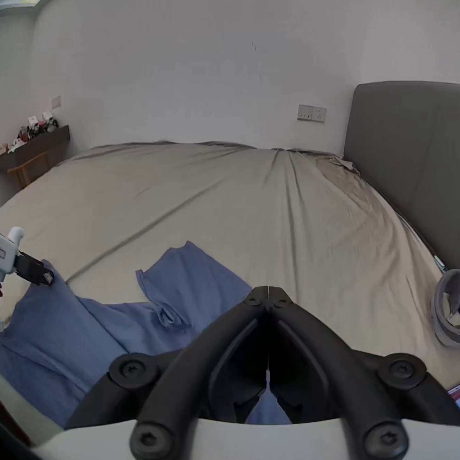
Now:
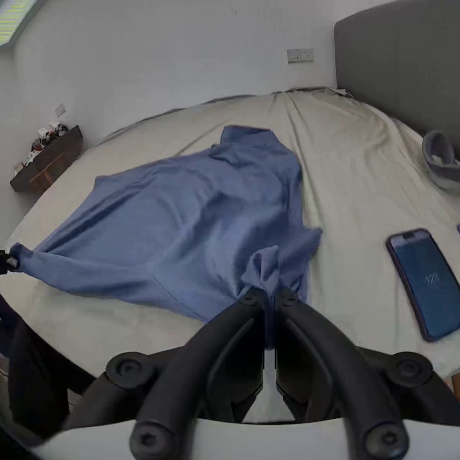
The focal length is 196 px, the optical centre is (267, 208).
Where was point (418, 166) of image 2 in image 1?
[424, 311]
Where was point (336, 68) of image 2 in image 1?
[346, 134]
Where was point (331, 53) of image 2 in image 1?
[344, 118]
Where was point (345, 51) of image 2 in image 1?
[361, 120]
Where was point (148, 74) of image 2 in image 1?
[147, 94]
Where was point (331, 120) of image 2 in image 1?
[336, 217]
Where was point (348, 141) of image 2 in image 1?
[353, 264]
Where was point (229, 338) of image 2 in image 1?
on the gripper
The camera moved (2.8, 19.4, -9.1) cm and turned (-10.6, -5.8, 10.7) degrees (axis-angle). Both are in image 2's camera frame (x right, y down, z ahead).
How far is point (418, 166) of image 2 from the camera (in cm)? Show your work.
Same point in image 1: (424, 311)
Lens distortion: too large to triangulate
Depth by eye ~ 37.1 cm
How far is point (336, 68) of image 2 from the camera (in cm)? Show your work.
Same point in image 1: (346, 134)
Lens distortion: too large to triangulate
Depth by eye ~ 105.0 cm
